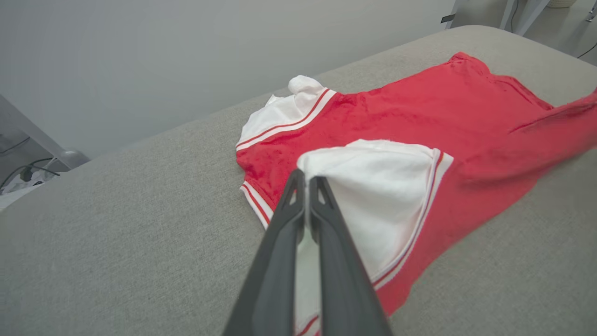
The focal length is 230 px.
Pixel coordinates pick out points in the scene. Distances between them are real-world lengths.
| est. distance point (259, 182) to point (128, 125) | 47 cm |
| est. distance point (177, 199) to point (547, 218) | 40 cm |
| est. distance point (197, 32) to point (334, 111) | 36 cm |
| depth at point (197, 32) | 47 cm |
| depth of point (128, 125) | 54 cm |
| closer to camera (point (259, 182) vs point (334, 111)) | point (259, 182) |
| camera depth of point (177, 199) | 26 cm |
